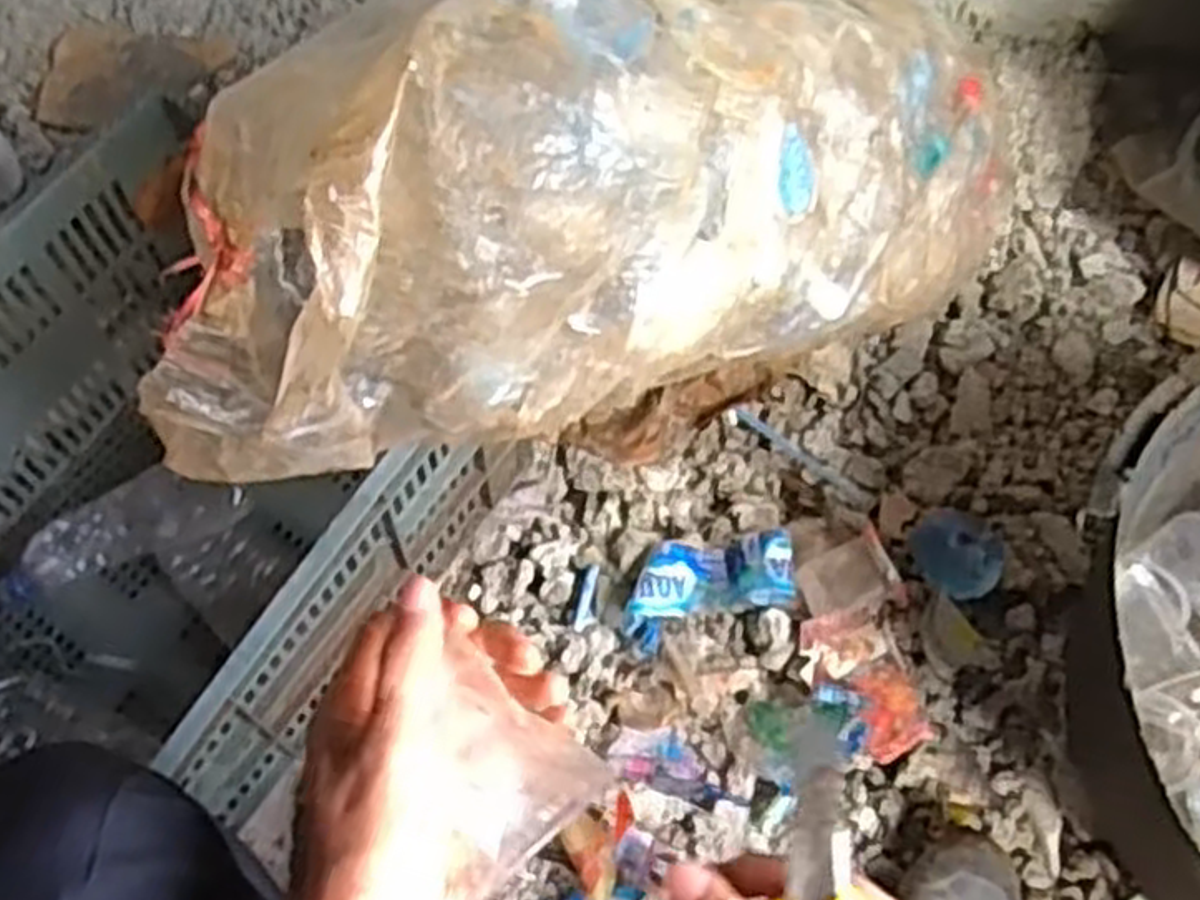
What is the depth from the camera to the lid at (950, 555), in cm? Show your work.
Edges: (906, 551), (1006, 551)
Physical size across the line of sight ≈ 8.5 cm
Apparent size = 1006 − 906 = 100 px
Focal length ≈ 1200 px
Distance from the camera = focal length × physical size / apparent size = 1200 × 8.5 / 100 = 102.0 cm
